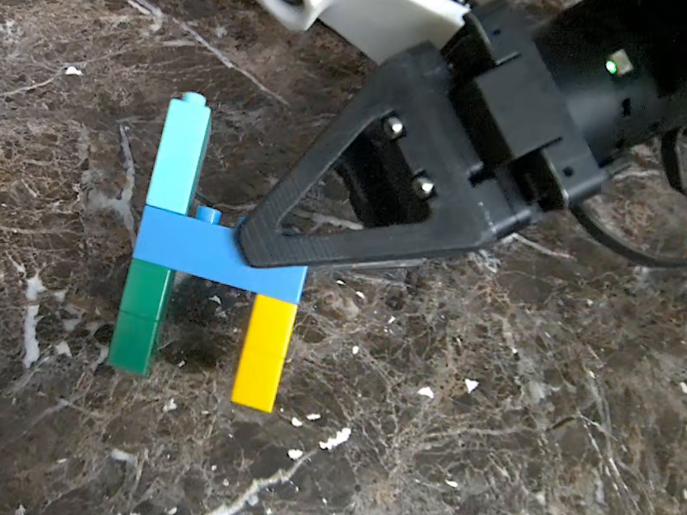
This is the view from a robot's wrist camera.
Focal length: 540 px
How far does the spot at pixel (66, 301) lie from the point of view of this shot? 21.9 cm from the camera.
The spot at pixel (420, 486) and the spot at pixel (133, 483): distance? They're about 13.5 cm apart.
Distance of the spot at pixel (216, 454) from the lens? Its depth is about 22.9 cm.
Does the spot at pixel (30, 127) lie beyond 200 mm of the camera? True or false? True
